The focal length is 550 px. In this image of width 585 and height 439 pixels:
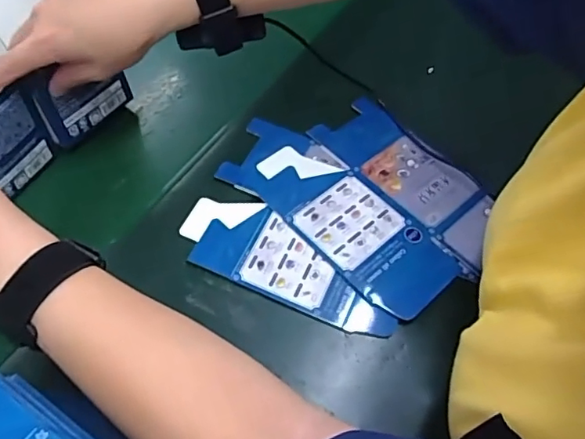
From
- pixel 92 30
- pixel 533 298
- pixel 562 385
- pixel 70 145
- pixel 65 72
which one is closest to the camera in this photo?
pixel 562 385

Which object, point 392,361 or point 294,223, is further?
point 294,223

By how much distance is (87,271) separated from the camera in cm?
30.1

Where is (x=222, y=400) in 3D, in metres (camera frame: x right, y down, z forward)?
(-0.036, 0.092, 0.278)

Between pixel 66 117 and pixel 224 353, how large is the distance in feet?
0.876

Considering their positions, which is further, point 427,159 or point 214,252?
point 427,159

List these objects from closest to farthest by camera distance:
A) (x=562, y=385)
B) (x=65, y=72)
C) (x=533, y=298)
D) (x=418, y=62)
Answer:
(x=562, y=385)
(x=533, y=298)
(x=65, y=72)
(x=418, y=62)

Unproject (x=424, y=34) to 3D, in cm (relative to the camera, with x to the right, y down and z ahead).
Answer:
(13.4, -18.9, 55.8)

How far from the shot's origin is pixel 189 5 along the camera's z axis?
378 millimetres

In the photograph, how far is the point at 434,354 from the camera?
0.403 m

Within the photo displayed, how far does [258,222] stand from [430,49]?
27.1 cm

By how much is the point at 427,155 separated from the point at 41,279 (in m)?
0.341

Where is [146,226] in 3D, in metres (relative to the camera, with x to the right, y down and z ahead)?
(-0.117, 0.005, 0.435)

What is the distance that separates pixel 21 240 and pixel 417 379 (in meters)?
0.274

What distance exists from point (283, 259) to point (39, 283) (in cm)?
18.9

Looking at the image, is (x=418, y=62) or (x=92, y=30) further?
(x=418, y=62)

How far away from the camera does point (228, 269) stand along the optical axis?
0.417 metres

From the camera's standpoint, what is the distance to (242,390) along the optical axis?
0.932 feet

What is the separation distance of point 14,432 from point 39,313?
67 millimetres

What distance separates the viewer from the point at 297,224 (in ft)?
1.447

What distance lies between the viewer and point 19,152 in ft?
1.418

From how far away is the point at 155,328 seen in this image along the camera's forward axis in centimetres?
29.4

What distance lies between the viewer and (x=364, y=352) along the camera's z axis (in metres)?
0.393
